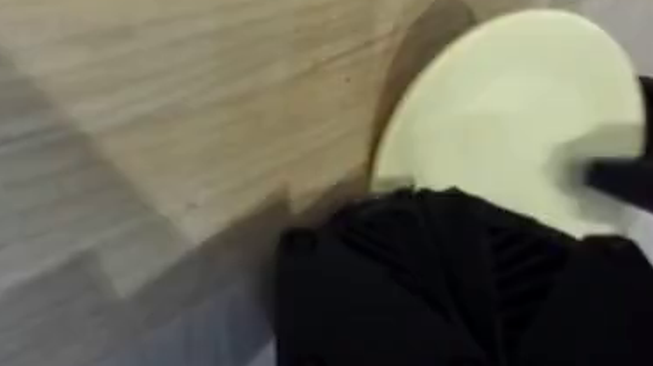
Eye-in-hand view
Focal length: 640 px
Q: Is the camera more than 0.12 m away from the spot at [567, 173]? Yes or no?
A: Yes.
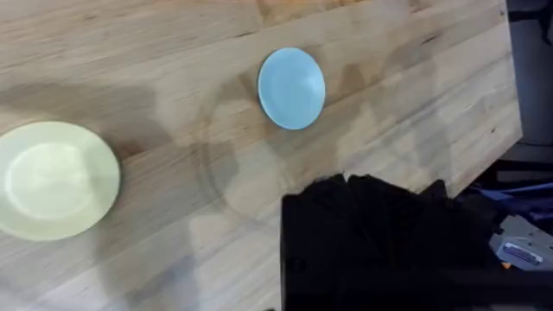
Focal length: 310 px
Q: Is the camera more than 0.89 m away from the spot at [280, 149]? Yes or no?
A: No.
